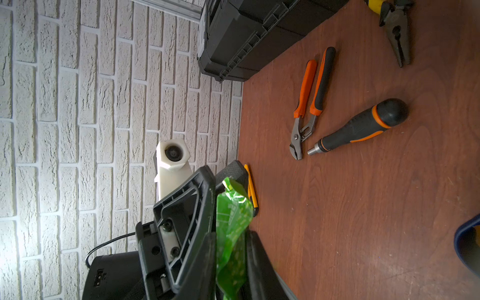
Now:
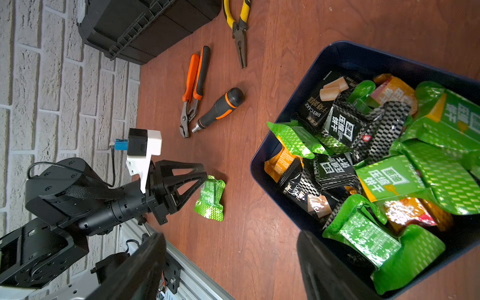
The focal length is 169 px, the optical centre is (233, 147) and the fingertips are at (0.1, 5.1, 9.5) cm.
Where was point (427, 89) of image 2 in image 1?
out of view
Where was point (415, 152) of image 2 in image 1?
out of view
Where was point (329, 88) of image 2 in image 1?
out of view
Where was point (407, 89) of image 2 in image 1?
out of view
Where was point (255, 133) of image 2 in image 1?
[437, 169]
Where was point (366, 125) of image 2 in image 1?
out of view
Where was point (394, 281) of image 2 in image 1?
out of view
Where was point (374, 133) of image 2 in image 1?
out of view
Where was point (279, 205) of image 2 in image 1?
out of view
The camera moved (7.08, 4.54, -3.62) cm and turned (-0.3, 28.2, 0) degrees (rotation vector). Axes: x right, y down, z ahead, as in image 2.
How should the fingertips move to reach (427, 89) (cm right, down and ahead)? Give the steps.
Same point in image 1: out of view, so can't triangulate
Depth ≈ 15.7 cm
Right of the camera ≈ 18.2 cm
Down from the camera ≈ -5.1 cm
From the fingertips = (right, down, depth) - fingertips = (18.2, -5.1, 15.7) - (0.1, 5.1, 9.5) = (18.1, -10.2, 6.2) cm
Would closing now pinch that exact spot? no
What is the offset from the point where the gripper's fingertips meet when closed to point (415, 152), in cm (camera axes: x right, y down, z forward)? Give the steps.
Same point in image 1: out of view, so can't triangulate
Depth ≈ 14.9 cm
Right of the camera ≈ 16.2 cm
Down from the camera ≈ 0.4 cm
From the fingertips = (right, down, depth) - fingertips = (16.2, 0.4, 14.9) - (0.1, 5.1, 9.5) = (16.1, -4.7, 5.4) cm
Would closing now pinch that exact spot? no
